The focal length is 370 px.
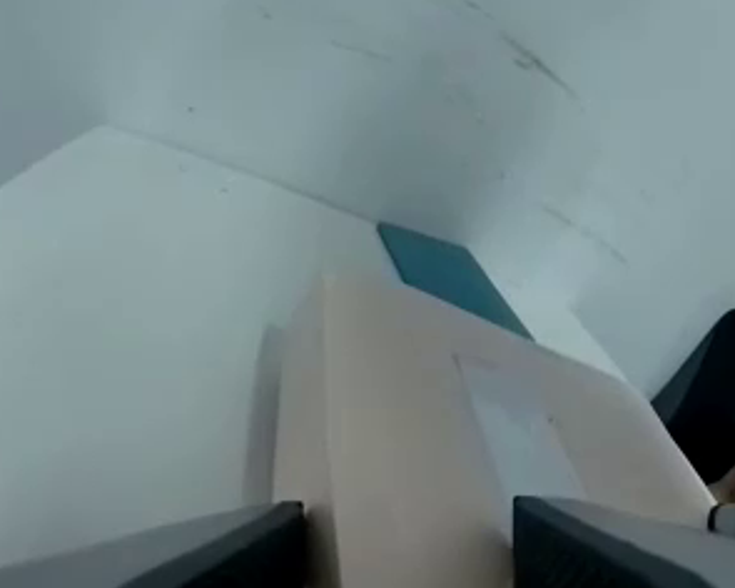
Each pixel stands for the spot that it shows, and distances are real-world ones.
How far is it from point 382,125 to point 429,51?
0.346 ft

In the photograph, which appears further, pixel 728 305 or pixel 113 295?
pixel 728 305

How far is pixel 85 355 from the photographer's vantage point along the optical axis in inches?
7.59

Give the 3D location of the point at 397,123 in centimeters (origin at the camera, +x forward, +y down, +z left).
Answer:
(44.7, -21.3, -3.4)

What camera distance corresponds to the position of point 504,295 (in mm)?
557

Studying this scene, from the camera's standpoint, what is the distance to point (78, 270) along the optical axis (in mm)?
229

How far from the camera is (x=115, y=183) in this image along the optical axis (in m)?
0.324

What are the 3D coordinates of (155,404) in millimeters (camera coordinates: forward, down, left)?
(194, 60, 119)

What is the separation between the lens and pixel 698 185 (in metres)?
0.552

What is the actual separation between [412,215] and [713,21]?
585mm

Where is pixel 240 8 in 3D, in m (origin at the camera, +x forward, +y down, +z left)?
(0.348, -0.305, 0.141)

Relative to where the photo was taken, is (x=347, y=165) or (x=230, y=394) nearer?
(x=230, y=394)

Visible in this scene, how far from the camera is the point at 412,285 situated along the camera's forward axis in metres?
0.402

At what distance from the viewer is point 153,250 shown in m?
0.284

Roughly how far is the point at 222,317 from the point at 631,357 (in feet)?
3.231

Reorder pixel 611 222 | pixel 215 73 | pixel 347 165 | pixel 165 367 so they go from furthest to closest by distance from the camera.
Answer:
pixel 611 222
pixel 347 165
pixel 215 73
pixel 165 367

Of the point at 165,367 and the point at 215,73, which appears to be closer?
the point at 165,367

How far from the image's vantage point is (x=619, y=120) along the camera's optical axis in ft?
1.538

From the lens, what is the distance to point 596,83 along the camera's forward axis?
43.4cm

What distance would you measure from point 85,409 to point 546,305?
0.655m

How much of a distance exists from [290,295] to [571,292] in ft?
1.876

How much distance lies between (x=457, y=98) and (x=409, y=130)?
0.073m

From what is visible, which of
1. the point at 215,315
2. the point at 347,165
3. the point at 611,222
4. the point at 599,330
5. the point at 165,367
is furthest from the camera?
the point at 599,330
